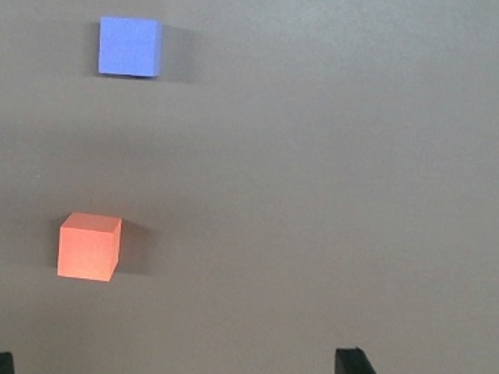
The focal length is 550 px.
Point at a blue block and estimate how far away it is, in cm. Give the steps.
Pixel: (128, 40)
Opposite edges: (100, 45), (161, 48)
Size in pixels = √((161 − 100)² + (48 − 45)²) = 61 px
True size ≈ 6.5 cm
Distance = focal length × true size / size in pixels = 550 × 6.5 / 61 = 58.6 cm
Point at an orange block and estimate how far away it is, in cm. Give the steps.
Pixel: (87, 236)
Opposite edges: (85, 279), (92, 216)
Size in pixels = √((92 − 85)² + (279 − 216)²) = 63 px
True size ≈ 7.5 cm
Distance = focal length × true size / size in pixels = 550 × 7.5 / 63 = 65.5 cm
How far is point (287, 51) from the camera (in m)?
0.64
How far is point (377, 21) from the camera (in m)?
0.63
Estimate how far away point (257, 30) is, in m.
0.63
